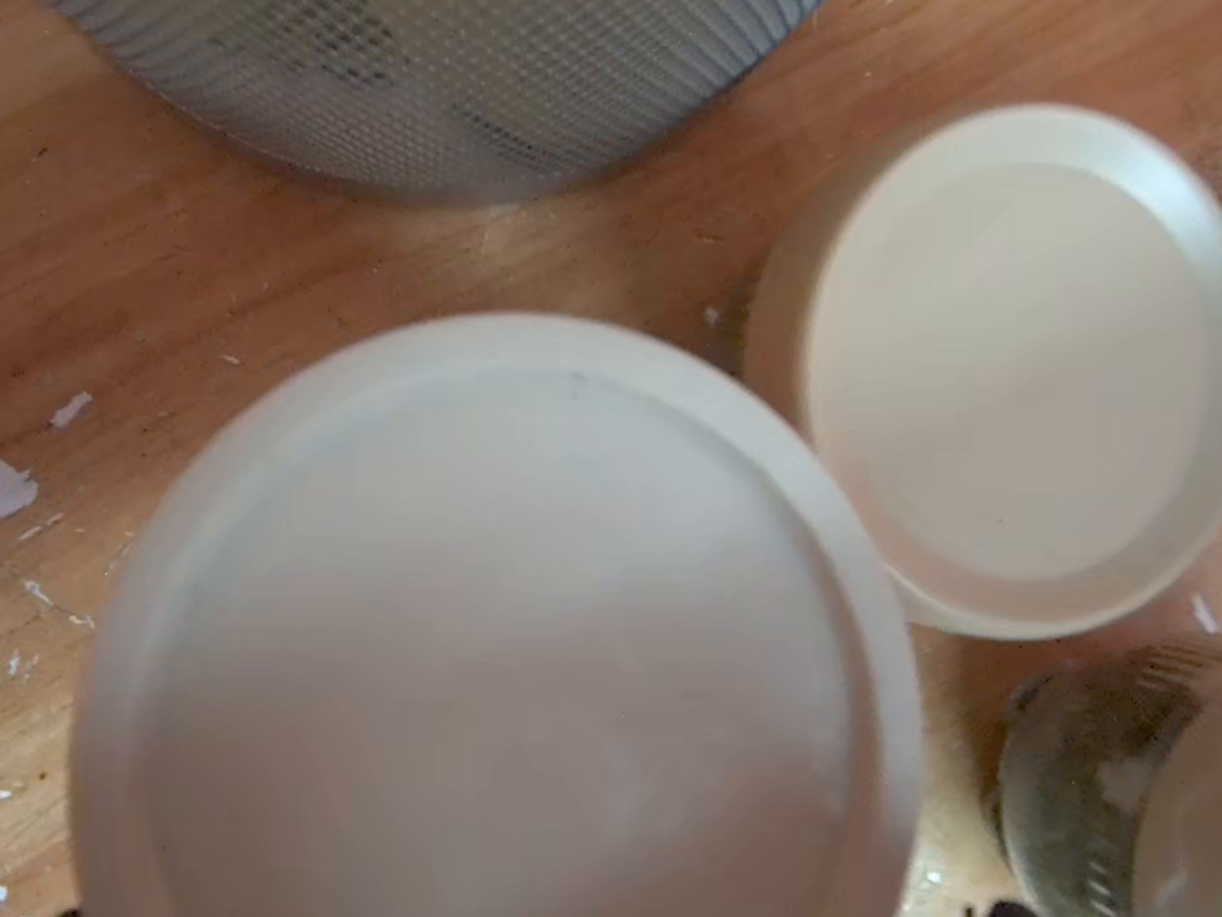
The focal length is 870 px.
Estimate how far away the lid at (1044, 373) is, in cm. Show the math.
Physical span ≈ 7.9 cm
Edges: (913, 144), (1165, 584)
Span in pixels = sqrt((1165 - 913)^2 + (584 - 144)^2) = 507 px
Depth = focal length * physical span / span in pixels = 870 * 7.9 / 507 = 13.6 cm
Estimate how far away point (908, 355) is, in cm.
13.8
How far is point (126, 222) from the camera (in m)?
0.200
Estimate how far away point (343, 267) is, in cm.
20.6
